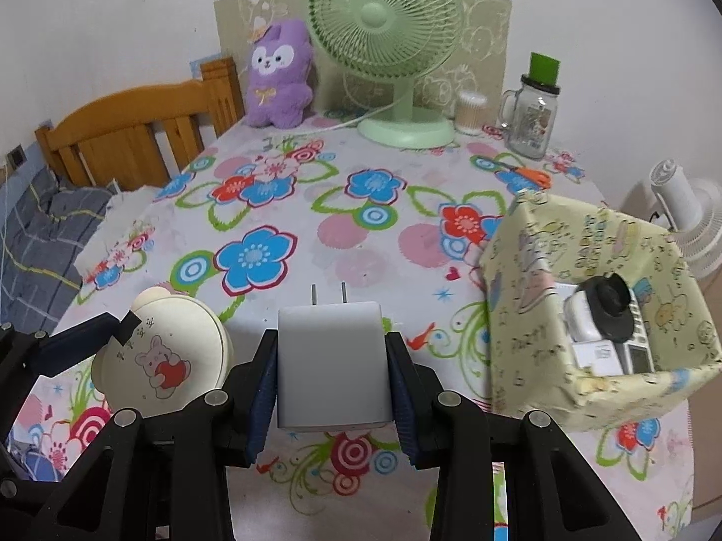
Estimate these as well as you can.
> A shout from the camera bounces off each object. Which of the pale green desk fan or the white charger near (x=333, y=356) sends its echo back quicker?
The white charger.
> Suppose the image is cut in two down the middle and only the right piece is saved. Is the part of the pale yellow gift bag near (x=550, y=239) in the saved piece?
Yes.
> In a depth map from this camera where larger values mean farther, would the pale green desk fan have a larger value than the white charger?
Yes.
